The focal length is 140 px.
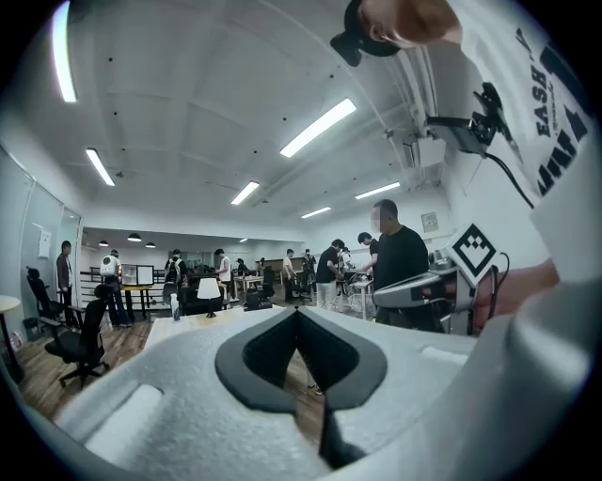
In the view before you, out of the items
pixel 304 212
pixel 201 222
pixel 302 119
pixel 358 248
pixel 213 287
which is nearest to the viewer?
pixel 213 287

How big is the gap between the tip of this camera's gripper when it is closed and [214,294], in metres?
1.349

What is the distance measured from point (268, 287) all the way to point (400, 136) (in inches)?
176.63

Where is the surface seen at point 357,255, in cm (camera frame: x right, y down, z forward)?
(216.4, 61.4, 488.1)

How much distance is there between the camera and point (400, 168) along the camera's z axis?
10.080 feet

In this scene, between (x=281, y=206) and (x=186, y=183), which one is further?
(x=281, y=206)

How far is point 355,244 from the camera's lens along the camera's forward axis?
493.6 cm

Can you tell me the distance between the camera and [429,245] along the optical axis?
338.2 centimetres

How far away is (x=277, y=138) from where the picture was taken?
2493 mm

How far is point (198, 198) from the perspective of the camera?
374.0 cm

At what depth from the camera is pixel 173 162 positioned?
8.421 ft

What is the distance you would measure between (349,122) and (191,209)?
447.4 cm

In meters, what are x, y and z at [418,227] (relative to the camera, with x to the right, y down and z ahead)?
(3.704, -0.317, 3.616)

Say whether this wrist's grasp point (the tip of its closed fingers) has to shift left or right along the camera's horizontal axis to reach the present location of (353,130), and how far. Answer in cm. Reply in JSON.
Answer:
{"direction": "right", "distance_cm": 102.6}

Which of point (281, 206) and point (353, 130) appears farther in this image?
point (281, 206)

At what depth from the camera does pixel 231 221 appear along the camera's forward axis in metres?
4.362

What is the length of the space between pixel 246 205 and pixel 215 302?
403.0cm

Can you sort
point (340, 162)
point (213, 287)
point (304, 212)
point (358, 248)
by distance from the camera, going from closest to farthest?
point (213, 287)
point (340, 162)
point (358, 248)
point (304, 212)

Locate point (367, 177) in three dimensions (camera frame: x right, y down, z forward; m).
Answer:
(1.961, -1.729, 3.606)

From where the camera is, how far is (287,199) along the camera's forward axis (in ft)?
15.896

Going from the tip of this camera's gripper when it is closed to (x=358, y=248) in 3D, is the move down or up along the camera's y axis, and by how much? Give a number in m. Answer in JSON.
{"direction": "down", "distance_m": 0.320}

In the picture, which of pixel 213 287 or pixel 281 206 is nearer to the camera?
pixel 213 287

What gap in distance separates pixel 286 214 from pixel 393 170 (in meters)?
4.125

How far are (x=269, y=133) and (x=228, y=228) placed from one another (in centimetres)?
303.5

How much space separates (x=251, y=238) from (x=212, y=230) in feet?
4.310

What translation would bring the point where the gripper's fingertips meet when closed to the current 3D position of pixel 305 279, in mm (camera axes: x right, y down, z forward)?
(199, 1116, 3796)

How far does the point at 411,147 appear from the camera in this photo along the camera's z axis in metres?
1.826
